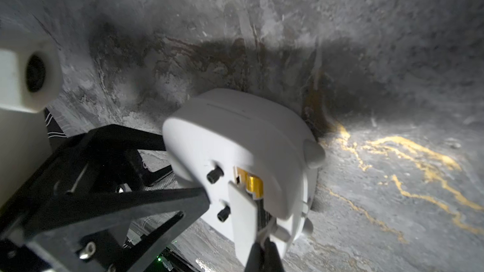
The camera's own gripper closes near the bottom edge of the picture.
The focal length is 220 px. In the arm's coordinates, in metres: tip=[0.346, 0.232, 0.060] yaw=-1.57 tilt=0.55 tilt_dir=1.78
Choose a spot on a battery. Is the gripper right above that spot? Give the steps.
Battery: pixel (255, 184)
Where the gripper would land: (282, 231)
Offset right in the picture ≈ -0.014 m
Offset up in the picture ≈ 0.022 m
Picture right, in the arm's axes = (cos(yaw), sin(yaw)) = (cos(-1.57), sin(-1.57)) = (0.001, -1.000)
Picture up, in the arm's axes = (-sin(yaw), cos(yaw)) = (1.000, 0.001)
Move = offset right × picture right + offset up × picture up = -0.014 × (0.001, -1.000) + 0.022 × (1.000, 0.001) = (0.022, 0.014) m
Target = tip + move = (0.346, 0.232) + (0.022, 0.014) = (0.368, 0.246) m
Distance to move = √(0.022² + 0.014²) = 0.026 m
Lined up (within 0.02 m)? 0.026 ≥ 0.02, so no
